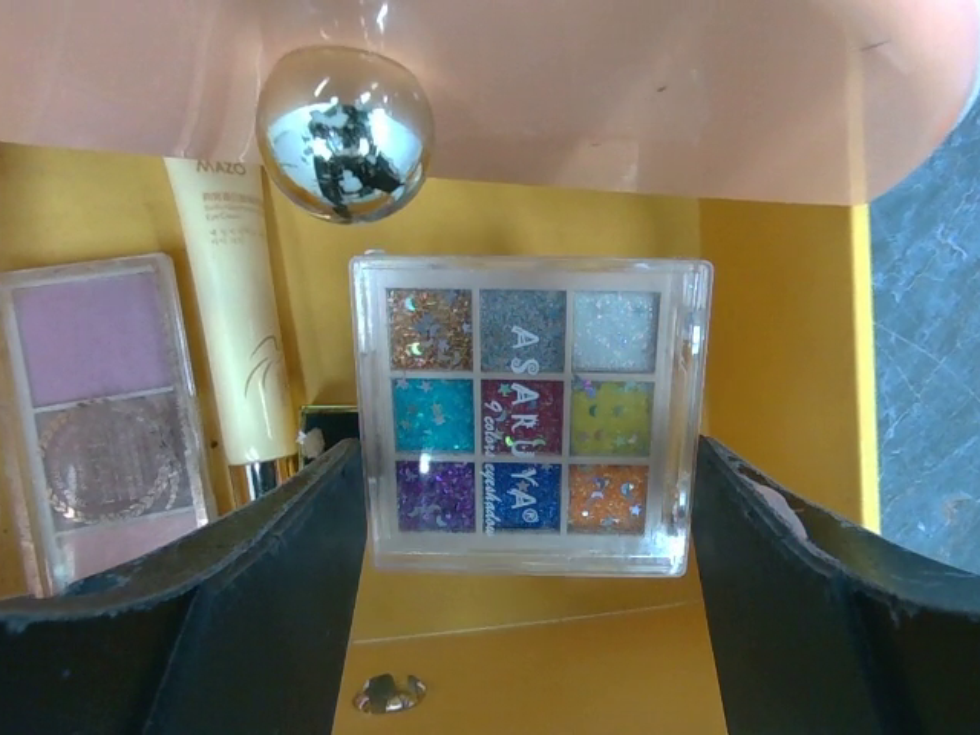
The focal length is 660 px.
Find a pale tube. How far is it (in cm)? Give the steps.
Location: (235, 329)
Edge pixels: (202, 332), (277, 317)
Apparent size = sqrt((277 - 202)^2 + (332 - 317)^2) = 76 px
Actual size ≈ 1.9 cm
Depth = focal length * actual size / apparent size = 660 * 1.9 / 76 = 16.5 cm
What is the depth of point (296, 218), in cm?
18.9
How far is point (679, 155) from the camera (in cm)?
11.1
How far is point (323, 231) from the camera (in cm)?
19.1
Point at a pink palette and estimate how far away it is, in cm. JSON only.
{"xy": [92, 414], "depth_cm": 17.3}
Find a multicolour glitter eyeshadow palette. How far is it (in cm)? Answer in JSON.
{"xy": [532, 405], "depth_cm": 13.0}
